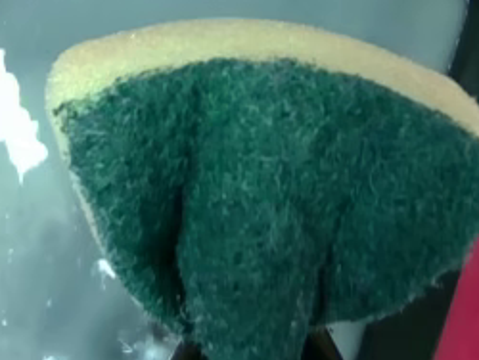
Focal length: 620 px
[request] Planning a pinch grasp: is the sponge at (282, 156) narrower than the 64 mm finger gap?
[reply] Yep.
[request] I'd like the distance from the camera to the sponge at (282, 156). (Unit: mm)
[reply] About 67 mm.
